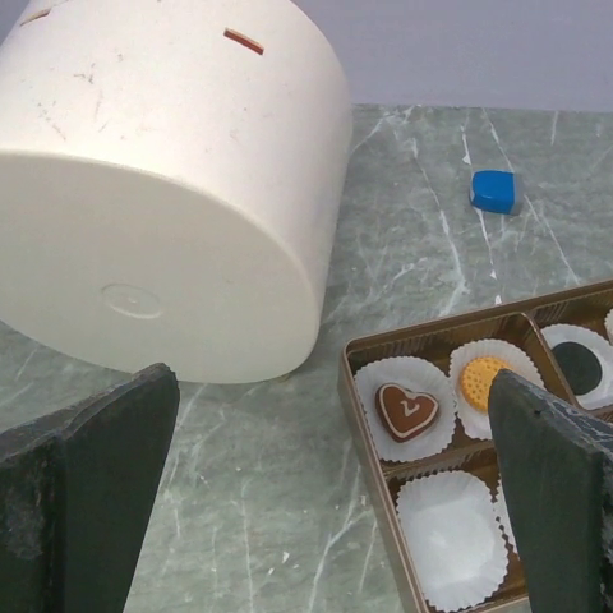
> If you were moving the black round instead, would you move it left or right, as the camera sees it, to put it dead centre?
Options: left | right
left
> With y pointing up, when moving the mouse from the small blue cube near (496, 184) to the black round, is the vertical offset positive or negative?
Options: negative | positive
negative
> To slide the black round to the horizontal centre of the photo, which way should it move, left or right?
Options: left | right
left
